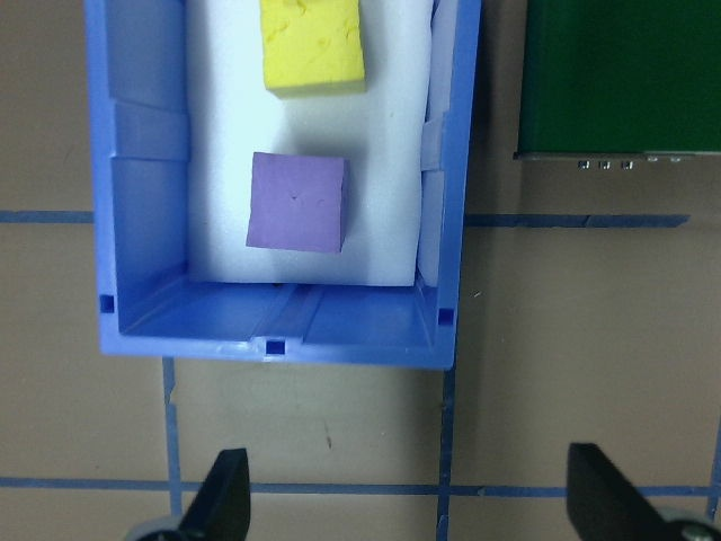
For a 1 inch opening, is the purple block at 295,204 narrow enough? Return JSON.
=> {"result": false}
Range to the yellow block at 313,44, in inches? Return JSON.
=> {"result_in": 11.6}
